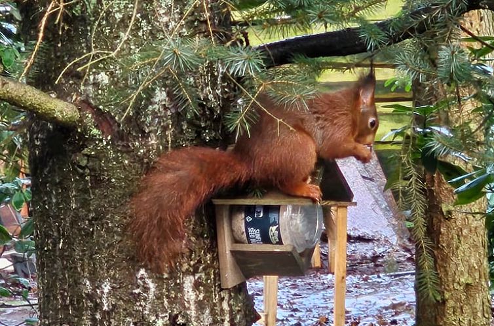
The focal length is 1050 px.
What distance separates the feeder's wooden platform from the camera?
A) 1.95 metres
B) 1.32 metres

B)

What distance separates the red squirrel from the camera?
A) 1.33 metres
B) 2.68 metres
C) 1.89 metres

A)

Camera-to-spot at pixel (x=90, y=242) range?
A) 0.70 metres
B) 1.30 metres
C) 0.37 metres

B)

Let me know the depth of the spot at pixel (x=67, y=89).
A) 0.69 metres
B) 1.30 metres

B)

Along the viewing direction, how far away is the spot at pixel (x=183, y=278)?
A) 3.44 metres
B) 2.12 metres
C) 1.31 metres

C)

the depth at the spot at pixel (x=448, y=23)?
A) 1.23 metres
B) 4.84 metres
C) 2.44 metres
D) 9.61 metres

A)

